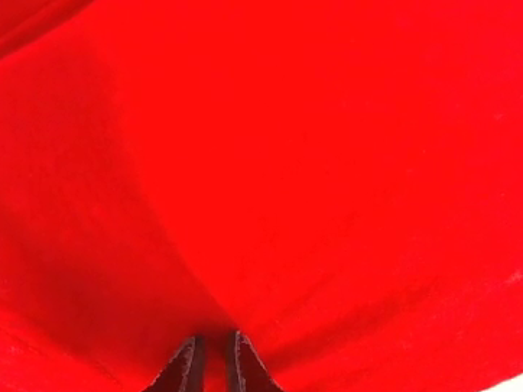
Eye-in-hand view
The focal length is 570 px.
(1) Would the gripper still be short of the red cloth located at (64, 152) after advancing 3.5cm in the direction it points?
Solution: No.
